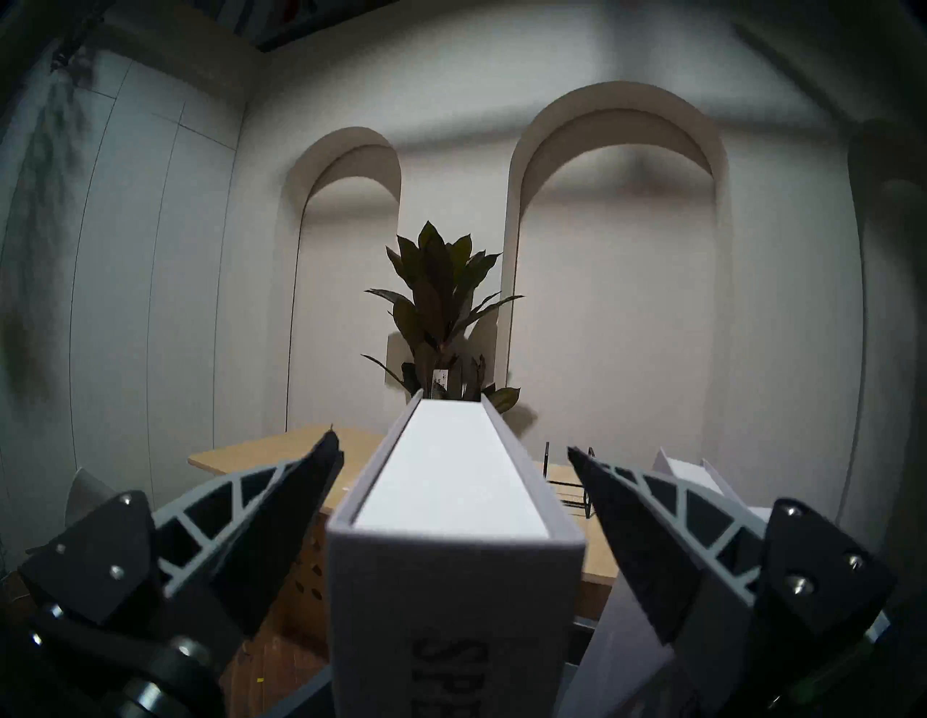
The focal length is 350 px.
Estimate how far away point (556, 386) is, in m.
1.46
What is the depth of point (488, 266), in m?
1.20
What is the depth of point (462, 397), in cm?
133.2
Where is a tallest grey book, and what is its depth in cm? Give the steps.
Position in the image: (454, 577)
Opposite edges: (326, 556), (584, 556)
Apparent span = 584 - 326 = 258 px
Physical span ≈ 5.0 cm
Distance = focal length * physical span / apparent span = 350 * 5.0 / 258 = 6.8 cm
